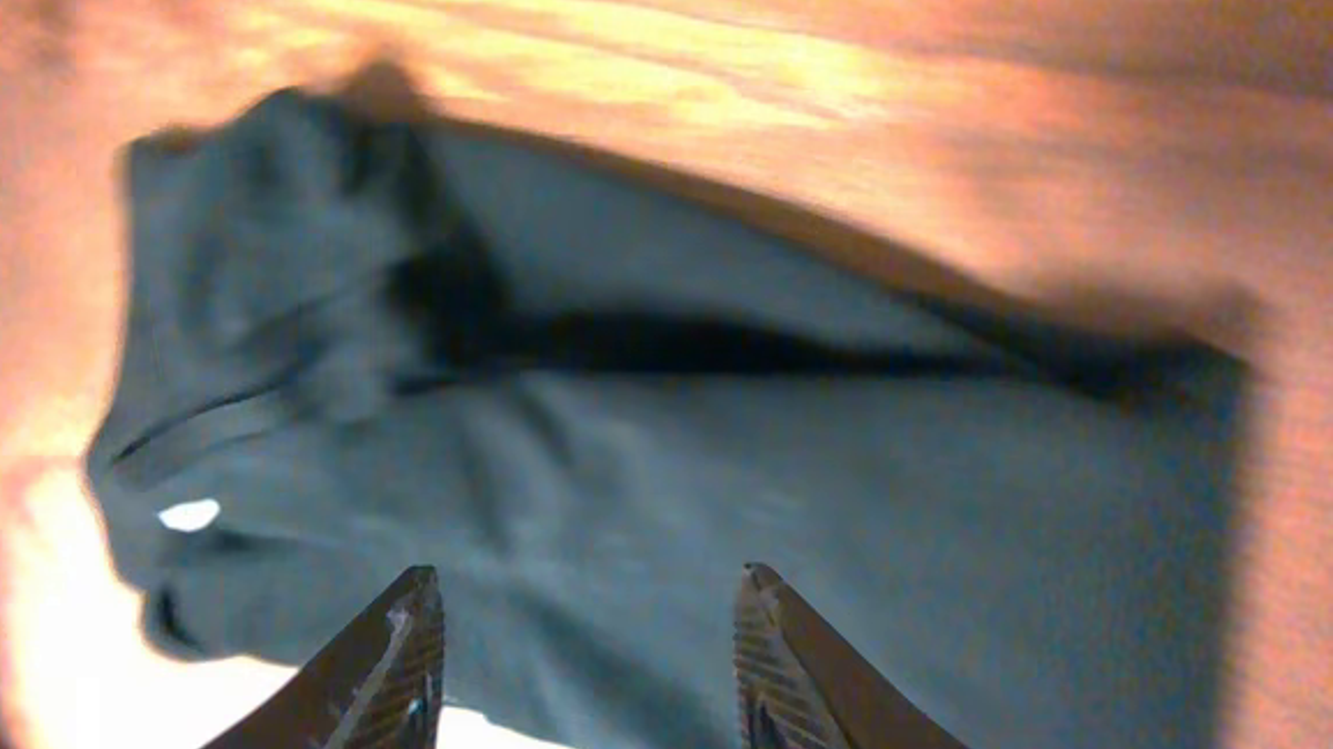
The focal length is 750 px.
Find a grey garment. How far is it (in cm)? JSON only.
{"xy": [488, 373], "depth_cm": 22.8}
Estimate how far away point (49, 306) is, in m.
0.365
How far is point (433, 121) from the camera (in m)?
0.264
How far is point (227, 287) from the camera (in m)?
0.263
